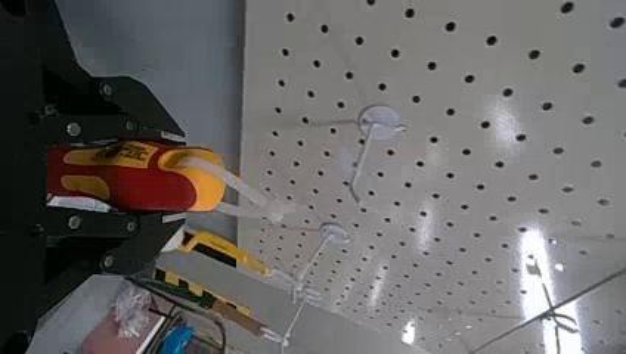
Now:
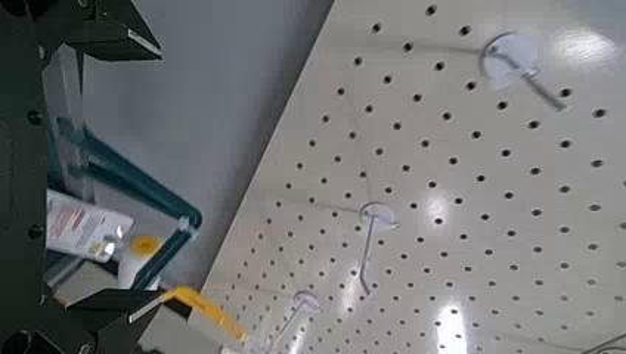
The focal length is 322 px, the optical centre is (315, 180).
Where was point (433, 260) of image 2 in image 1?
[455, 161]
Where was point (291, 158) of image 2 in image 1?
[270, 77]
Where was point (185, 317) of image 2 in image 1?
[232, 266]
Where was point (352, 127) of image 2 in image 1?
[321, 19]
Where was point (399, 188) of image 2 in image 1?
[394, 80]
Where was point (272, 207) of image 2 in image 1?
[270, 138]
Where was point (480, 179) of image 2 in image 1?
[491, 41]
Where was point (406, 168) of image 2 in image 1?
[396, 54]
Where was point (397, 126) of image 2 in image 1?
[371, 1]
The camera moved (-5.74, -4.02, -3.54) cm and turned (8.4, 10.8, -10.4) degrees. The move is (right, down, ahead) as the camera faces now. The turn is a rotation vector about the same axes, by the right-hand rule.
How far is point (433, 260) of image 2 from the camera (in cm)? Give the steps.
Match in image 1: (455, 161)
Lens distortion: small
Corrected for the turn = (455, 161) rotated by (-8.4, -10.8, 10.4) degrees = (385, 227)
Shift in x = 385 - 433 = -48 px
Pixels from centre = 385 - 315 = 70 px
Depth = (focal length * move right - pixels from centre * move ahead) / shift = (322 * (-5.74) - 70 * (-3.54)) / (-48) = (-1848.28 - (-247.8)) / (-48) = -1600.48 / (-48) = 33.3 cm
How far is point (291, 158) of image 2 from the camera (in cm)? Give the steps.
Match in image 1: (270, 77)
Lens distortion: small
Corrected for the turn = (270, 77) rotated by (-8.4, -10.8, 10.4) degrees = (224, 112)
Shift in x = 224 - 291 = -67 px
Pixels from centre = 224 - 315 = -91 px
Depth = (focal length * move right - pixels from centre * move ahead) / shift = (322 * (-5.74) - (-91) * (-3.54)) / (-67) = (-1848.28 - 322.14) / (-67) = -2170.42 / (-67) = 32.4 cm
